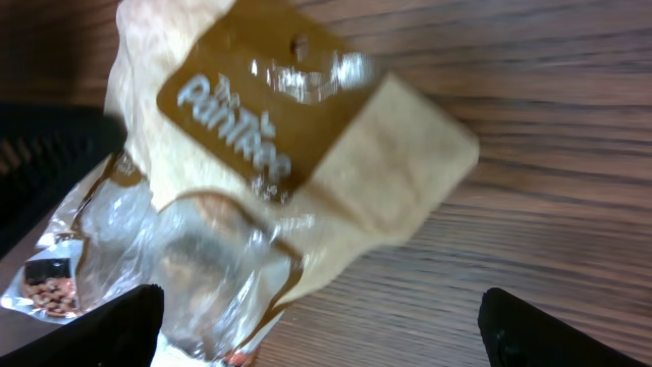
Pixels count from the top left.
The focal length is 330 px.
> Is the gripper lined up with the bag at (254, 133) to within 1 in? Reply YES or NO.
NO
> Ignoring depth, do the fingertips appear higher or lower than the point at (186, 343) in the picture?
higher
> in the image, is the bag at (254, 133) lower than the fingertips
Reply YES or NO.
NO
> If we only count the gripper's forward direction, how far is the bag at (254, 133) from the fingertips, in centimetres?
5.3 cm
